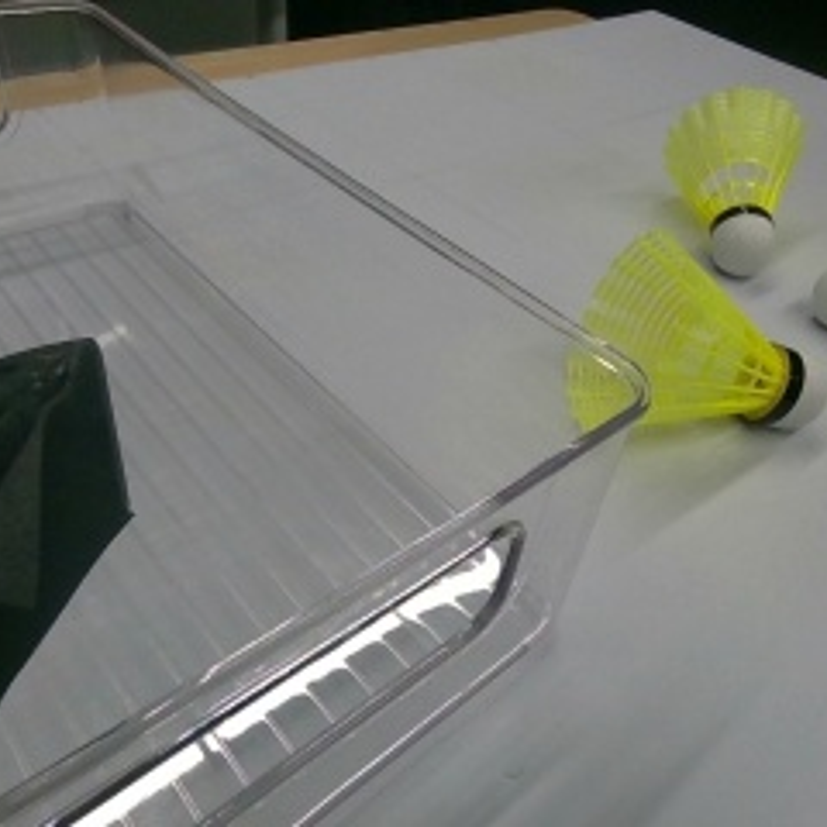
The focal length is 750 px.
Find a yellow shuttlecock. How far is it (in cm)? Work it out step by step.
Pixel: (735, 136)
Edge pixels: (706, 230), (752, 86)
Span in the image = √((752 − 706)² + (230 − 86)²) = 151 px
Real span ≈ 7.1 cm
Distance from the camera = focal length × real span ÷ span in the image = 750 × 7.1 ÷ 151 = 35.3 cm
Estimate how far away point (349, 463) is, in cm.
21.8
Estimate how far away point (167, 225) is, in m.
0.28
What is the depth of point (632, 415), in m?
0.13
